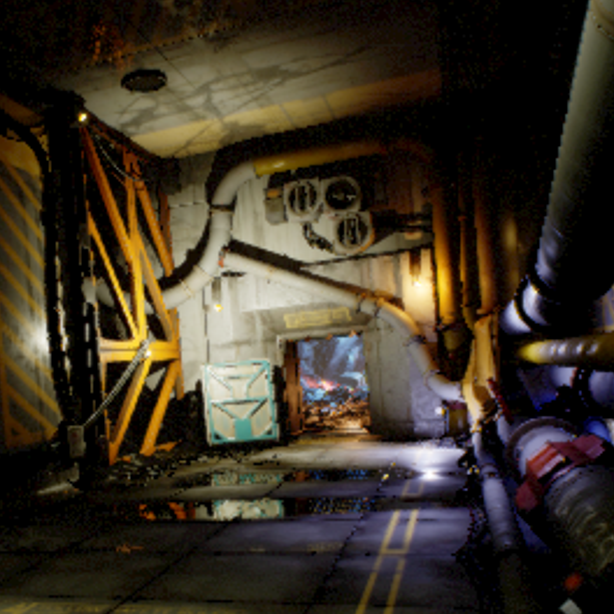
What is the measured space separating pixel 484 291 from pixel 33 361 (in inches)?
370

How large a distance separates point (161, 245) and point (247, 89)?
15.0 feet

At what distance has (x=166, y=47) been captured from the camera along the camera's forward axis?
12.5 metres

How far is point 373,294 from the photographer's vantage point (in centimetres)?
1727

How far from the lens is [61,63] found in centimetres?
1239

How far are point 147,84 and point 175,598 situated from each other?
10407 millimetres

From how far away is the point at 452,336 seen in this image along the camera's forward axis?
1655 centimetres

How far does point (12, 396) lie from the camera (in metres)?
10.6

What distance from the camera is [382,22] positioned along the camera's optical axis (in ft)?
42.8

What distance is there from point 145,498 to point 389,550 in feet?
16.1

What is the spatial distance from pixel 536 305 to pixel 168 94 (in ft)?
31.8

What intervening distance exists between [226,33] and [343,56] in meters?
2.54

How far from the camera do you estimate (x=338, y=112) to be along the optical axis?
17.1m

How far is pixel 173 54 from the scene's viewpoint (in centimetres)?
1281

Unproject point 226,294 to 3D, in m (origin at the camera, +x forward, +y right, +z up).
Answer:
(17.73, -2.00, 0.25)

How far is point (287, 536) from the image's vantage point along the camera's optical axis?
25.5 ft

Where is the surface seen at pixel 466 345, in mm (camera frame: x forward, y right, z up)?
(16597, 3157, -906)

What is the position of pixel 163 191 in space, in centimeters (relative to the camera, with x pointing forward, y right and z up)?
(1836, -361, 277)
